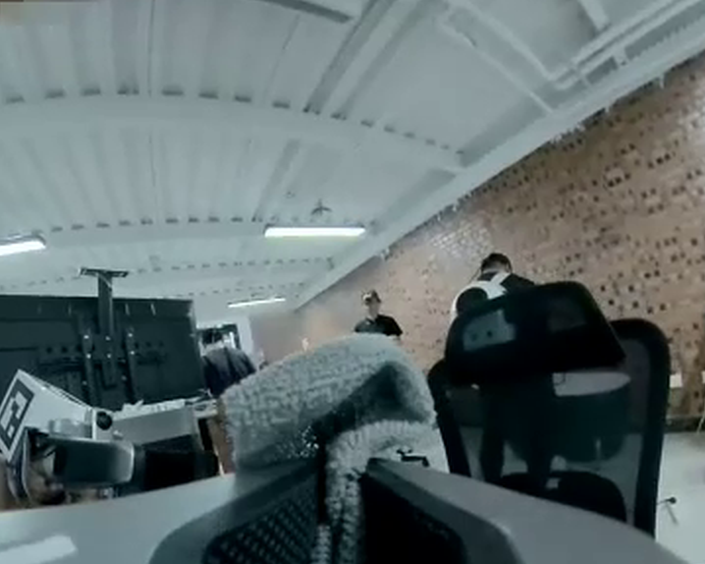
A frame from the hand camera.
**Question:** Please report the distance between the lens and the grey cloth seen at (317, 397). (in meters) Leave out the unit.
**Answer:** 0.10

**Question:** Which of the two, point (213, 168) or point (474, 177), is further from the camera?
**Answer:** point (474, 177)

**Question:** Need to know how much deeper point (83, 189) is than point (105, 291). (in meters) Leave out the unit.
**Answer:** 0.74

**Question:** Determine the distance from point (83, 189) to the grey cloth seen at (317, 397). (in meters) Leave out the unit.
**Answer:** 2.99

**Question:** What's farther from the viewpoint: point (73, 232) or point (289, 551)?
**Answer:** point (73, 232)

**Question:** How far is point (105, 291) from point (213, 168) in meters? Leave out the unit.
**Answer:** 1.49

